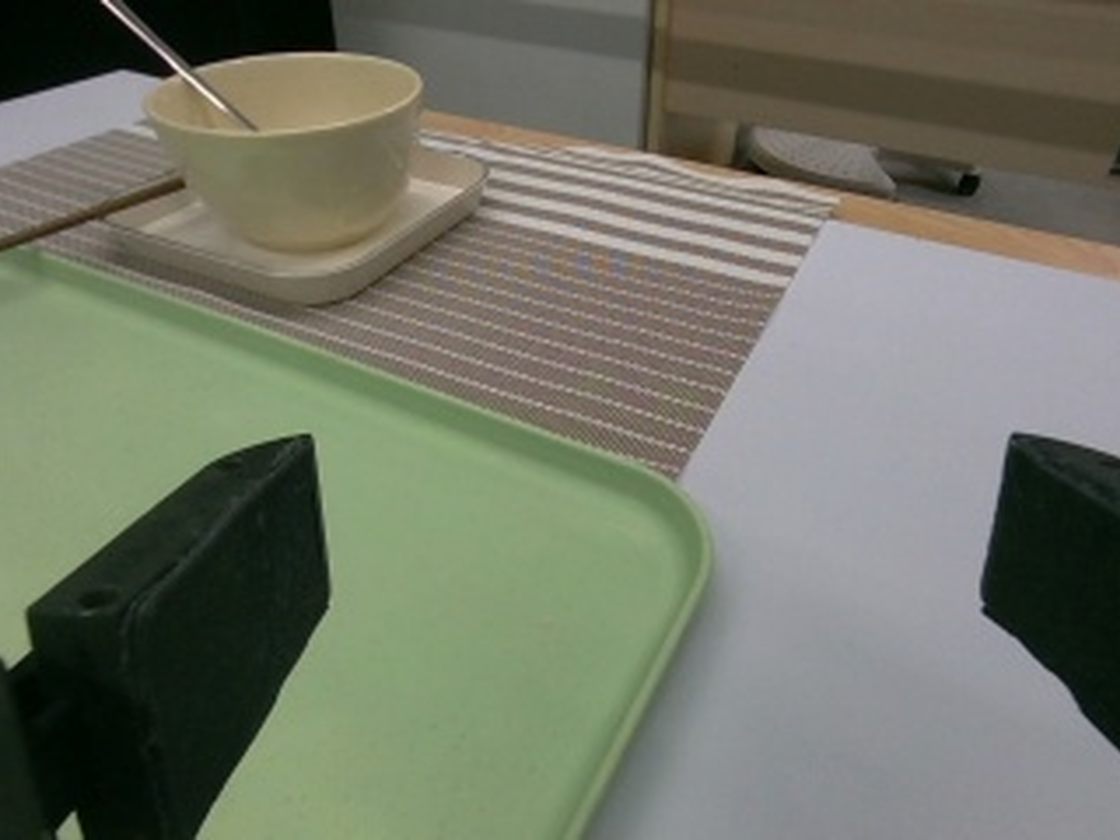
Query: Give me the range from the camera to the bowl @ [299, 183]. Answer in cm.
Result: 31.7 cm, roughly.
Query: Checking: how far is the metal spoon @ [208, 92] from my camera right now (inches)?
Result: It's roughly 14.0 in from the lens.
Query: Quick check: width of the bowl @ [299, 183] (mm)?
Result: 99 mm or so.
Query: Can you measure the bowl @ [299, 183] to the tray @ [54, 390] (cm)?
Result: approx 12.2 cm
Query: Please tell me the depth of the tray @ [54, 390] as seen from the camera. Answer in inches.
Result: Its depth is about 10.8 in.
